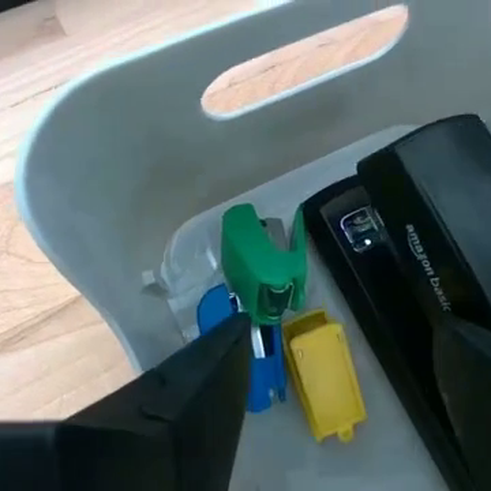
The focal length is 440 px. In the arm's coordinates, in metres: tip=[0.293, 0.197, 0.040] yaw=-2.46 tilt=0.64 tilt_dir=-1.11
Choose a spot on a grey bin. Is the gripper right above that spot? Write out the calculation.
Grey bin: at (63, 205)
Spot straight below the gripper: (322, 333)
Gap right in the image ≈ -0.059 m
Gap up in the image ≈ 0.019 m
Image right, in the arm's axes = (cos(yaw), sin(yaw)) = (cos(-2.46), sin(-2.46)) = (-0.777, -0.630)
Image up, in the arm's axes = (-sin(yaw), cos(yaw)) = (0.630, -0.777)
Move = gap right · image right + gap up · image up = -0.059 · (-0.777, -0.630) + 0.019 · (0.630, -0.777) = (0.058, 0.022) m
Goal = tip + move = (0.293, 0.197) + (0.058, 0.022) = (0.351, 0.219) m
Distance to move = √(0.058² + 0.022²) = 0.062 m
Lined up (within 0.02 m)? 0.062 ≥ 0.02, so no
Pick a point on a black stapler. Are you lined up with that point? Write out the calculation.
Black stapler: at (431, 273)
Spot straight below the gripper: (322, 333)
Gap right in the image ≈ 0.019 m
Gap up in the image ≈ 0.011 m
Image right, in the arm's axes = (cos(yaw), sin(yaw)) = (cos(-2.46), sin(-2.46)) = (-0.777, -0.630)
Image up, in the arm's axes = (-sin(yaw), cos(yaw)) = (0.630, -0.777)
Move = gap right · image right + gap up · image up = 0.019 · (-0.777, -0.630) + 0.011 · (0.630, -0.777) = (-0.008, -0.021) m
Goal = tip + move = (0.293, 0.197) + (-0.008, -0.021) = (0.285, 0.176) m
Distance to move = √((-0.008)² + (-0.021)²) = 0.022 m
Lined up (within 0.02 m)? 0.022 ≥ 0.02, so no
